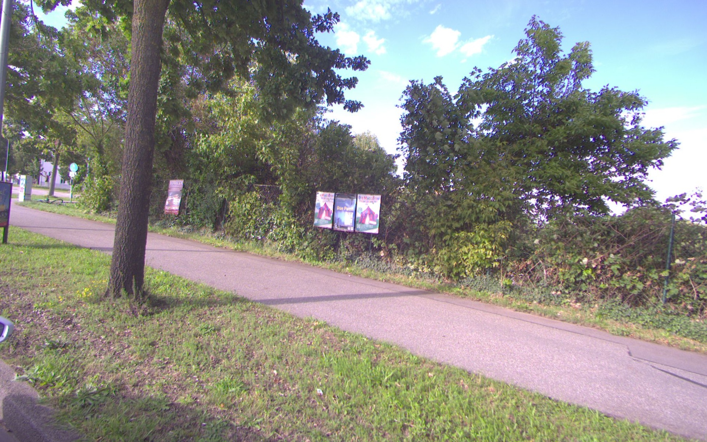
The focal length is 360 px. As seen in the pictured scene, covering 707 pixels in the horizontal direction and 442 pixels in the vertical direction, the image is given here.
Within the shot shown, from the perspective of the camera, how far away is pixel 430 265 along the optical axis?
306 inches

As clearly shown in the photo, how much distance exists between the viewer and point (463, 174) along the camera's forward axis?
24.4 ft

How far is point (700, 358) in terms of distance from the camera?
4875 mm

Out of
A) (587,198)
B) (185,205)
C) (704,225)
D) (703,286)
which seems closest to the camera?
(703,286)

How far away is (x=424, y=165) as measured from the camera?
26.5ft

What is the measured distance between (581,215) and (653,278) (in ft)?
4.84

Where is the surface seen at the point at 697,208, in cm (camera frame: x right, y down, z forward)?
(595, -37, 631)

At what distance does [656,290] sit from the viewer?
5.84 m

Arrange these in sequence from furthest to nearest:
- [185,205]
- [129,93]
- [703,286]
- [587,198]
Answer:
[185,205], [587,198], [703,286], [129,93]

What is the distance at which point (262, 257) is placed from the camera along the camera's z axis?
9294mm

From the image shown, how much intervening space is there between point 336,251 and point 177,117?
175 inches

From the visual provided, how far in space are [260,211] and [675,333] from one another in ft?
29.9

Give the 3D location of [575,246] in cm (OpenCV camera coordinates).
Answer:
(415, 29, 685)

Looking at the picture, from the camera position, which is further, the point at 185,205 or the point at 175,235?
the point at 185,205

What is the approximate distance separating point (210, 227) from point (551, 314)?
9481 millimetres

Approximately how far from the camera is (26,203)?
1947 cm

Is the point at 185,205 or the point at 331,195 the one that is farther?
the point at 185,205

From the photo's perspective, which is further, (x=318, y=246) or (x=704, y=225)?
(x=318, y=246)

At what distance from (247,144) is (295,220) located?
280 cm

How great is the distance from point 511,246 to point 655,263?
226 centimetres

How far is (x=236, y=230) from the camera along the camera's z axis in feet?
35.6

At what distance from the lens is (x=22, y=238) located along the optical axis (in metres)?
8.56

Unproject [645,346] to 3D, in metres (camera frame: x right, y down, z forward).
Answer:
(4.05, 1.55, 5.07)
